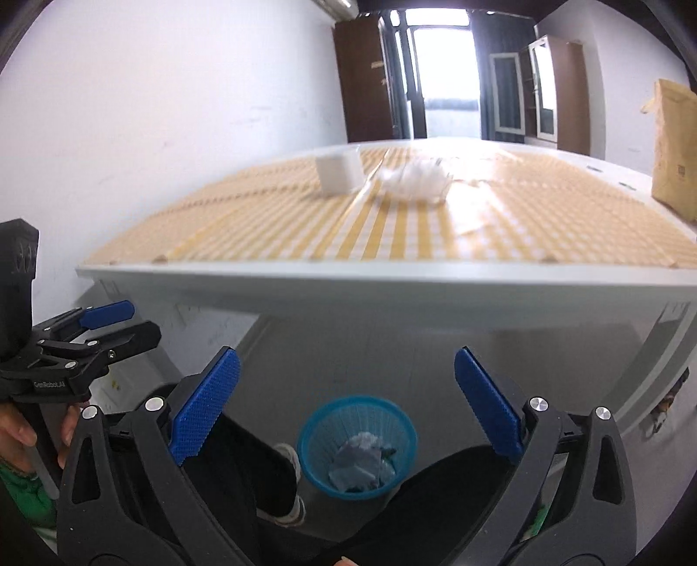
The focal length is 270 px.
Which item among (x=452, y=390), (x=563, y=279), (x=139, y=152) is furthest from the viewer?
(x=452, y=390)

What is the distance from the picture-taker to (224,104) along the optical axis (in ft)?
2.713

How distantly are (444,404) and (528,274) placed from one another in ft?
2.572

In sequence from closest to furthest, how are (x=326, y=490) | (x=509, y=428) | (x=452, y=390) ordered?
(x=509, y=428)
(x=326, y=490)
(x=452, y=390)

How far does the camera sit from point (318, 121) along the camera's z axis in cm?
169.9

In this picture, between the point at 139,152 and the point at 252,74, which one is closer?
the point at 139,152

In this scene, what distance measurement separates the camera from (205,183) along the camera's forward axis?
829mm

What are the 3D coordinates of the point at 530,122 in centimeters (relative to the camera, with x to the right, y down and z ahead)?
(203.0, -177.2, 206.5)

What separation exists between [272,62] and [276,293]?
1.523 meters

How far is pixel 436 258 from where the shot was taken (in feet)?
0.657

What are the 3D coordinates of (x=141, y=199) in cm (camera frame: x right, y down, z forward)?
(-60.6, -24.0, 58.2)

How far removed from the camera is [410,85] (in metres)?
2.684

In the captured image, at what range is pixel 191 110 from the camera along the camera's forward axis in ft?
2.243

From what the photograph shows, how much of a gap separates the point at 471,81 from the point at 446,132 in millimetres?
871

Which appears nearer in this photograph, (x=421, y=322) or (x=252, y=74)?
(x=421, y=322)

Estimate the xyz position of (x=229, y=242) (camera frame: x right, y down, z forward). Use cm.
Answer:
(-14.1, -4.8, 29.4)

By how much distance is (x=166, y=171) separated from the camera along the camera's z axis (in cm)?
65.2

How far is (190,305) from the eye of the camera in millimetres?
265

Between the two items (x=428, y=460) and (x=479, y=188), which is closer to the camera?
(x=479, y=188)

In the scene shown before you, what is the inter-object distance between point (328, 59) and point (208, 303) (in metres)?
2.457

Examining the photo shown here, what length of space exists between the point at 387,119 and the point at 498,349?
2.155 meters

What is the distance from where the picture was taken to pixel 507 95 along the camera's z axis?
216.8 cm

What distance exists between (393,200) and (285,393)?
848 mm
